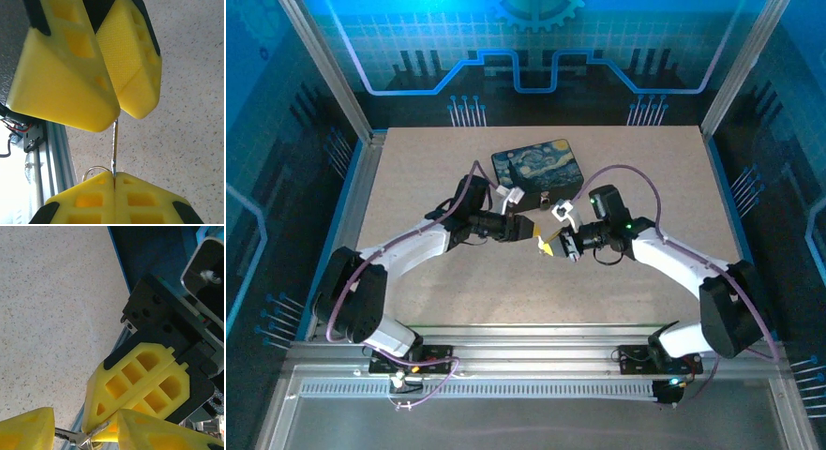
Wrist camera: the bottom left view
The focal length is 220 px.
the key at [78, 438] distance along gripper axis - 0.014 m
